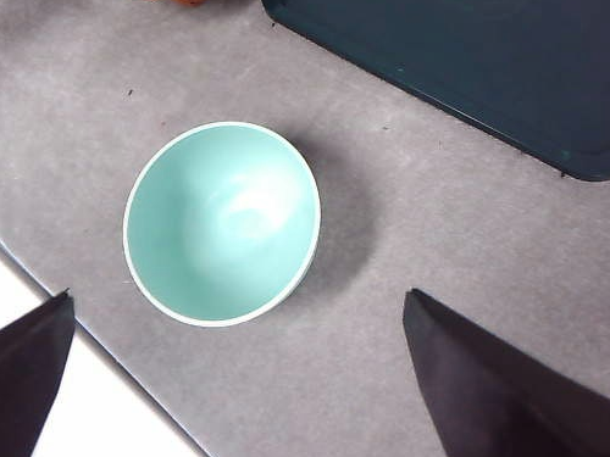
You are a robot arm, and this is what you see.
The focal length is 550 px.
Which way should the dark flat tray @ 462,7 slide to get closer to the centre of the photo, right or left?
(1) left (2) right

1

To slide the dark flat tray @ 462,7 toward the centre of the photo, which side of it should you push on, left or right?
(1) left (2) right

2

